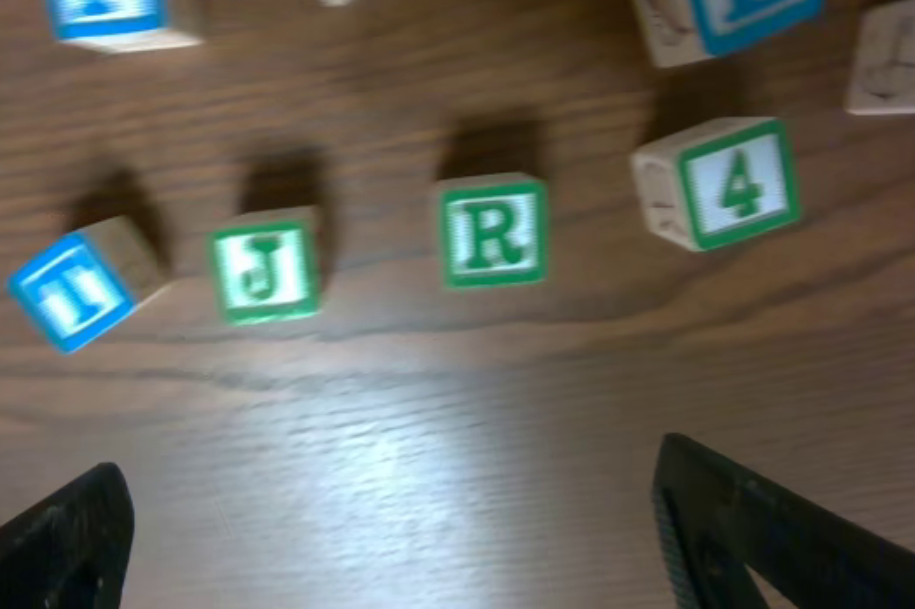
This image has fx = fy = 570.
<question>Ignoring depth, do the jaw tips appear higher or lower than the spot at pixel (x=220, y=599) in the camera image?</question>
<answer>Higher</answer>
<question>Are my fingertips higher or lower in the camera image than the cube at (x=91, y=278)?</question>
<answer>Lower</answer>
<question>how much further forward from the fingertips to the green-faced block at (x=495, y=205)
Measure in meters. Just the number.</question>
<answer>0.086</answer>
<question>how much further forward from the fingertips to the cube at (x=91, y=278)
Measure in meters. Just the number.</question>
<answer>0.088</answer>
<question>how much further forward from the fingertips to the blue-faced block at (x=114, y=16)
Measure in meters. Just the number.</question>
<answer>0.098</answer>
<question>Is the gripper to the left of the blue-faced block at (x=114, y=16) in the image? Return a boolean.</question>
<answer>False</answer>
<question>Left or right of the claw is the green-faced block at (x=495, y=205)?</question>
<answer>right</answer>
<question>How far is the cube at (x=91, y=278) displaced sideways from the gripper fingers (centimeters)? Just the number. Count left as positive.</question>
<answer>8.8</answer>
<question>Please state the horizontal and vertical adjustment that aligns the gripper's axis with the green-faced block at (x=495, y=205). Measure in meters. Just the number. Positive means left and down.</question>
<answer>(-0.034, -0.027)</answer>
